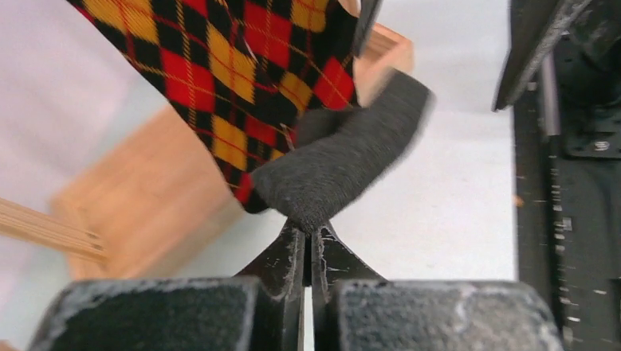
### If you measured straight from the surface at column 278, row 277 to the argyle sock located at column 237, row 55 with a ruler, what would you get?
Roughly 7.5 in in a straight line.

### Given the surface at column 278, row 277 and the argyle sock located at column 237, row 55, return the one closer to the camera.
The surface at column 278, row 277 is closer to the camera.

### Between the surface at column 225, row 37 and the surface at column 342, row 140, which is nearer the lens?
Closer: the surface at column 342, row 140

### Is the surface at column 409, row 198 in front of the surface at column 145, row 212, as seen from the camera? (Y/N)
Y.

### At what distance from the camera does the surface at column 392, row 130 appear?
About 4.9 in.

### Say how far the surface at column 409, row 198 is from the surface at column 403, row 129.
They're about 12.8 in apart.

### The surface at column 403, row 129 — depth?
The camera is 4.9 in from the surface at column 403, row 129.

